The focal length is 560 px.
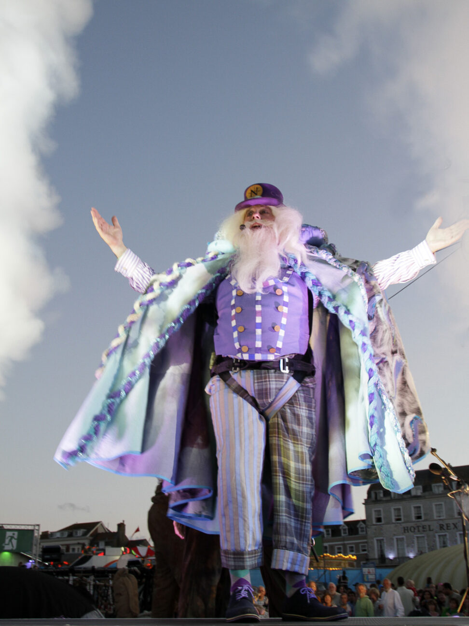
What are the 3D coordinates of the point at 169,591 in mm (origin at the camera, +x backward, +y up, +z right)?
(-4145, -2058, -479)

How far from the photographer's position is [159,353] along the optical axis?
3.22 metres

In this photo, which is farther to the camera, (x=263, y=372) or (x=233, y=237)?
(x=233, y=237)

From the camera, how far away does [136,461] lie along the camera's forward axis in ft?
9.57

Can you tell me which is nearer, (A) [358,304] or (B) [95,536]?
(A) [358,304]

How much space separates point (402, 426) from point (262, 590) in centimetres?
557

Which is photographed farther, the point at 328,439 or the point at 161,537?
the point at 161,537

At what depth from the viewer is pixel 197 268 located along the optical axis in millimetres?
3193

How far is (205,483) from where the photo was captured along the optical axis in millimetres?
2969

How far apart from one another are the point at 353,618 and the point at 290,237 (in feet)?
6.19

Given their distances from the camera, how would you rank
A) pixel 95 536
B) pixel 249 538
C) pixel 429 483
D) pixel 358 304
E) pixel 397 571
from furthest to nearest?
pixel 95 536 → pixel 429 483 → pixel 397 571 → pixel 358 304 → pixel 249 538

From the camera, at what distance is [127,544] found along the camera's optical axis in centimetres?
1938

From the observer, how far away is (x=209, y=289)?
322cm

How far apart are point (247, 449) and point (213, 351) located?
83 cm

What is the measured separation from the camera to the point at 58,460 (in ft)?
8.59

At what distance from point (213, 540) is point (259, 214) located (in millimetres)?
1879

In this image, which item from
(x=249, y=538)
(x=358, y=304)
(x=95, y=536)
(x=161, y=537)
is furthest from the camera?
(x=95, y=536)

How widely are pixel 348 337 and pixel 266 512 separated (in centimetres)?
104

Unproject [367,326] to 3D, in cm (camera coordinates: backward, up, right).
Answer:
(-293, -7, 70)

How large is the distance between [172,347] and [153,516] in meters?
1.78

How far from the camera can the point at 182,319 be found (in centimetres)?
310

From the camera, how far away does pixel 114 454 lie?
2791mm

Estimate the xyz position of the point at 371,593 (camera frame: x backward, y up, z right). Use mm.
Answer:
(-9758, -4870, 2378)
